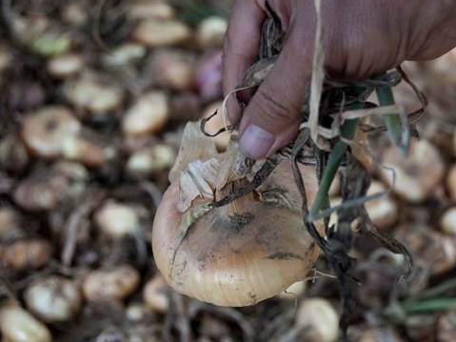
How long is the small onion at 51,187 in actual size? (Unit: centimetres) Number only.
5.5
